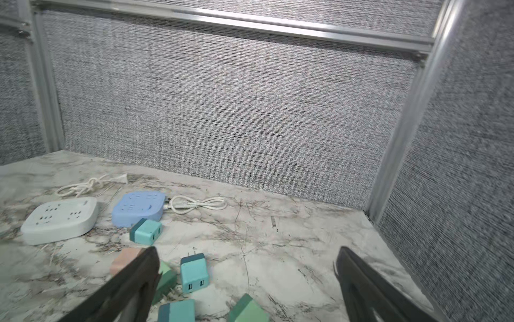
Q1. Which side of the white power strip would you tap to send it away from the middle of the picture, left or right?
A1. Right.

Q2. If you covered the half of the photo that does show the white power strip, which half would stay visible, left or right?
A2. Right.

